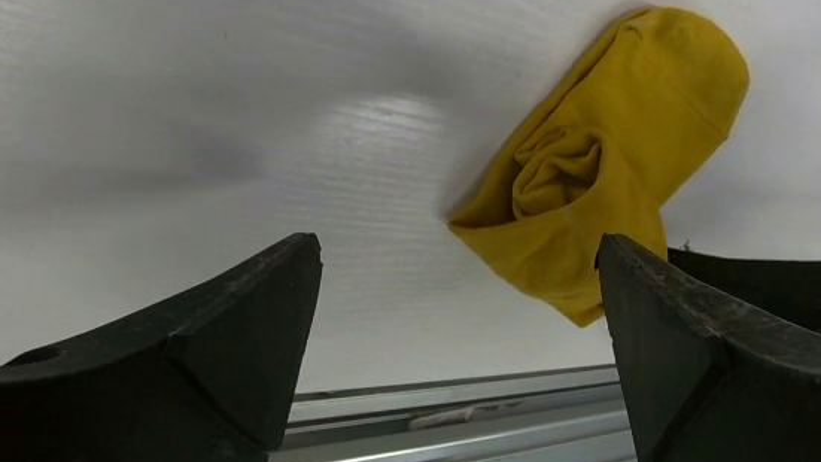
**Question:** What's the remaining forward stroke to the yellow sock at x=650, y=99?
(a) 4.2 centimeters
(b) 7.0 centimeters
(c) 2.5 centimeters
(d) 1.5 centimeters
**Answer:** (b)

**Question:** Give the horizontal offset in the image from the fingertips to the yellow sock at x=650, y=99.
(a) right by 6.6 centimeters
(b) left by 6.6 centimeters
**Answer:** (a)

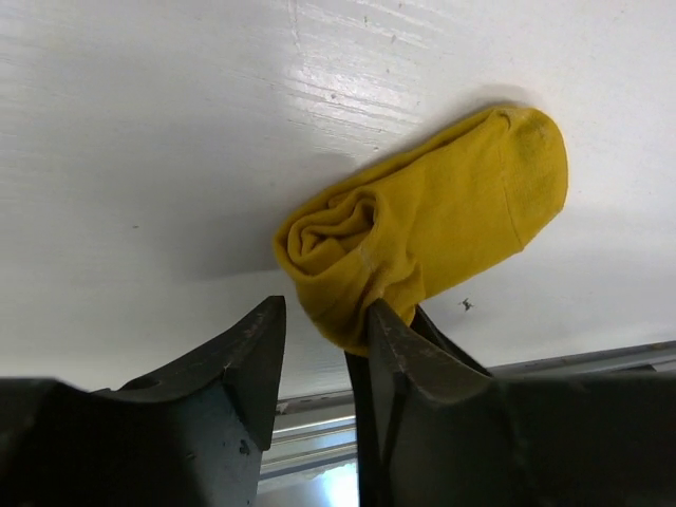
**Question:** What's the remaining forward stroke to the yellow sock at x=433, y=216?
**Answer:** 3.0 centimeters

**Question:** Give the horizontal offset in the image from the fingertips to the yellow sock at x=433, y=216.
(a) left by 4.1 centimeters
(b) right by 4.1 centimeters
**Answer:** (b)

